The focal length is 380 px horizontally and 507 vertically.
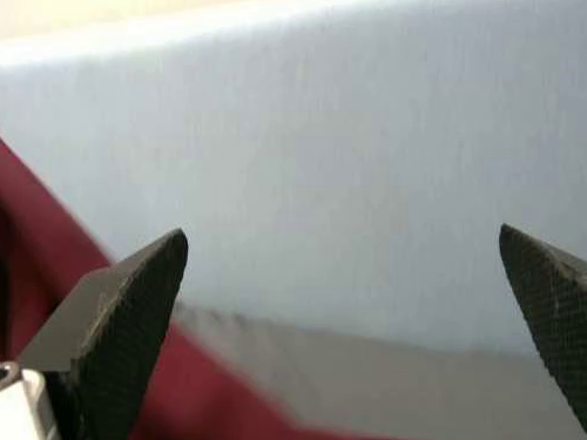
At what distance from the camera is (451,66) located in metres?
0.465

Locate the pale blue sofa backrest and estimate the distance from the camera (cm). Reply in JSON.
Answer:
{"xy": [350, 160], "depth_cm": 53.9}

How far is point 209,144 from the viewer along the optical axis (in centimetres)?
62.8

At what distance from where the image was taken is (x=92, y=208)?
2.536 ft

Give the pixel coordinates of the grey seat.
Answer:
(433, 390)

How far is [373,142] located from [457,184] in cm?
11.8

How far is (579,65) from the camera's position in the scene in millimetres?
412

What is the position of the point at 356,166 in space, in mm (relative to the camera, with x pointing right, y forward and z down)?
(90, 537, -57)

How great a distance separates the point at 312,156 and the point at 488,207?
0.805 ft

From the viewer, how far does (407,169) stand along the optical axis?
0.509 metres

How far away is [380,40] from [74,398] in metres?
0.490

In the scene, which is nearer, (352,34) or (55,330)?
(55,330)

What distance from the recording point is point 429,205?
0.508 m

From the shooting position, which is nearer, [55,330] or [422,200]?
[55,330]

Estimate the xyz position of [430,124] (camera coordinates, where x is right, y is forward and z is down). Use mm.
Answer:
(178, 487, -92)

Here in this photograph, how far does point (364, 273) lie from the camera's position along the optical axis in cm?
56.4

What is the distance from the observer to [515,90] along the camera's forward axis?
1.449 feet

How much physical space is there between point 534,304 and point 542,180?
0.425 m

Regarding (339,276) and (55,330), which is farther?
(339,276)
